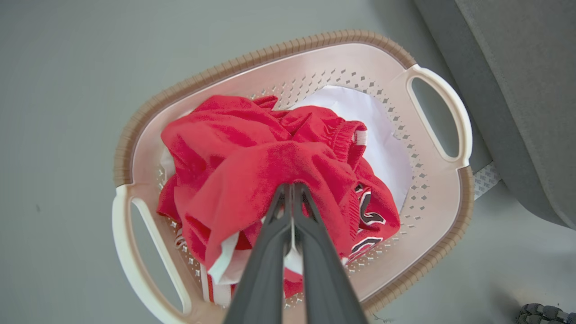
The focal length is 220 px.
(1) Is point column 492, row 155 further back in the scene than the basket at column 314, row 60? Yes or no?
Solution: yes
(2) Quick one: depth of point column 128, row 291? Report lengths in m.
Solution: The camera is 0.278 metres from point column 128, row 291.
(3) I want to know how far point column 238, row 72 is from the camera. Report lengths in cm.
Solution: 19.5 centimetres, roughly.
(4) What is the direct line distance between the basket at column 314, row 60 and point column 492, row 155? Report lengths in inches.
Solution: Around 14.5 inches, point to point.
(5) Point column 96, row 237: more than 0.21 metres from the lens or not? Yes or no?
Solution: yes
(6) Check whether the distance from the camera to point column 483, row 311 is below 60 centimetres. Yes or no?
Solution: yes
